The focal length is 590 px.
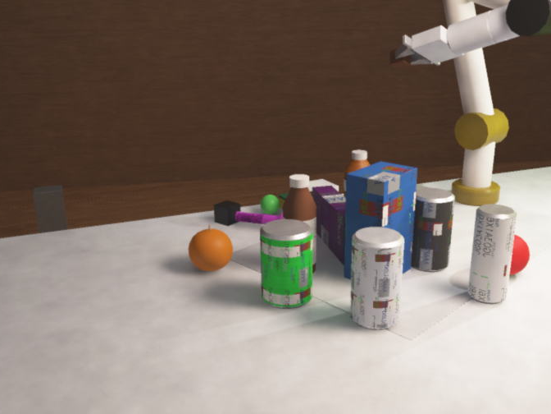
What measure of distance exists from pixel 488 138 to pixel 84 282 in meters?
0.809

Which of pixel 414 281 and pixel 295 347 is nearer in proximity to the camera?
pixel 295 347

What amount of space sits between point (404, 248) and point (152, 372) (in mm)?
430

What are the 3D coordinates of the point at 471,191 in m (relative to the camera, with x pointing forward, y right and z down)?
(1.219, 0.407, -0.031)

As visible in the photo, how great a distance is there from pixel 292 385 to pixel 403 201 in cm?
34.6

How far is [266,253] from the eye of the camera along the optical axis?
2.646ft

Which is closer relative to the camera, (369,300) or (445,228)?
(369,300)

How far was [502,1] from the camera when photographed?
3.552ft

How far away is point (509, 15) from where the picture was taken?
3.035 feet

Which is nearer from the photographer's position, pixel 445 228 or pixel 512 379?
pixel 512 379

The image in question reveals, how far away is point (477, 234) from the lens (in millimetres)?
811

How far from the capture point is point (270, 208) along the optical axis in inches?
46.48

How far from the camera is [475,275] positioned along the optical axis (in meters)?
0.827

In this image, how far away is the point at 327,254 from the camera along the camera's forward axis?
3.293ft

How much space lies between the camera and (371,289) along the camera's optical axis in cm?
74.7

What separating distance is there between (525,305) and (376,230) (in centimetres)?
24.9

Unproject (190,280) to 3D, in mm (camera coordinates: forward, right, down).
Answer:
(918, -133, 115)

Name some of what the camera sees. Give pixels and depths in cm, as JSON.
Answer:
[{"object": "ball", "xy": [270, 204], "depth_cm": 117.9}, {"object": "cube", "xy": [226, 213], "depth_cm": 113.1}, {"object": "can", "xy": [432, 229], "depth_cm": 90.3}]
